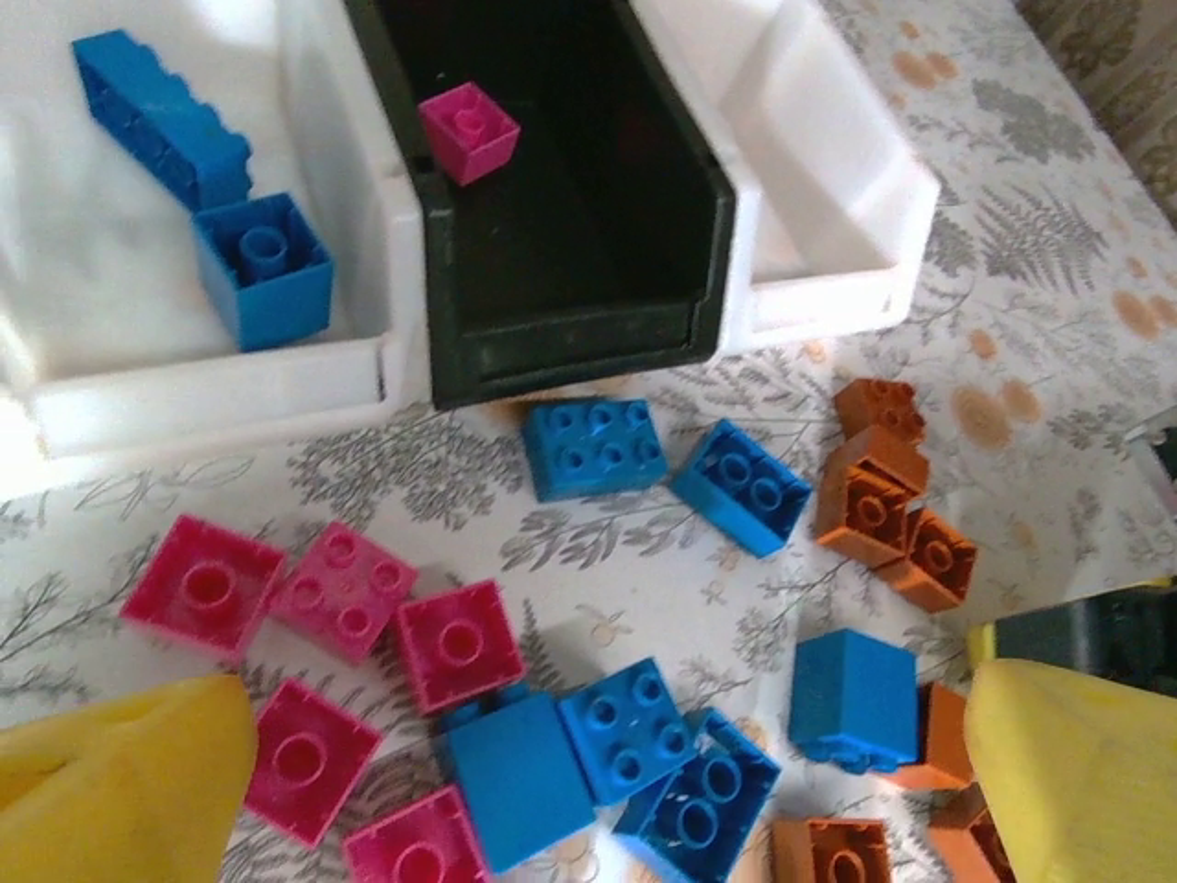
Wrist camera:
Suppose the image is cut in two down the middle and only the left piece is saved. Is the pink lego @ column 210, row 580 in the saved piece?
yes

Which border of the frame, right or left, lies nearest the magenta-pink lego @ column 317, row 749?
left

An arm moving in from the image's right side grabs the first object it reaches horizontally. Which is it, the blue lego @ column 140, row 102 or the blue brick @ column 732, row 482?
the blue brick

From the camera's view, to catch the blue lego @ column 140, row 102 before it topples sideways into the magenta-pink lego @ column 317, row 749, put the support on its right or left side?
right

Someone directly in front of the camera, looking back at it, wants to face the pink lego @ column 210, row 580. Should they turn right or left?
right

